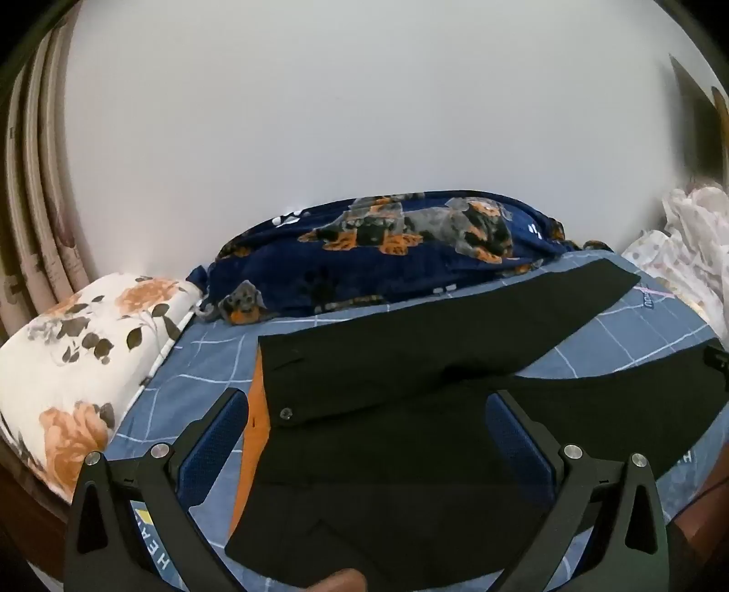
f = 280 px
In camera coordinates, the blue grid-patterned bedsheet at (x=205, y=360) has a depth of 0.423 m.
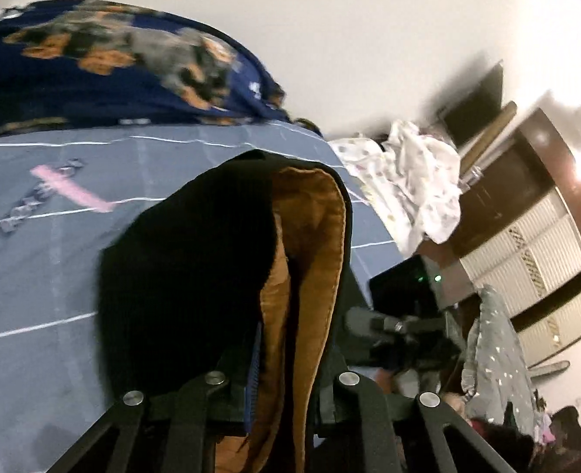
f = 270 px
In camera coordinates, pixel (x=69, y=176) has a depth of 0.237 m.
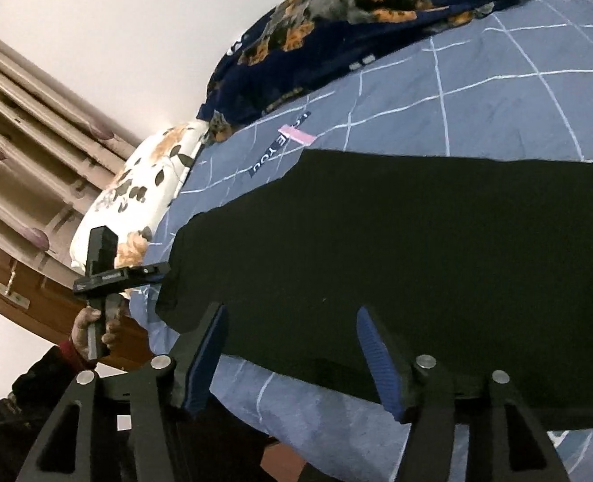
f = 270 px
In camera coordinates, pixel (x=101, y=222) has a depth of 0.692 m.
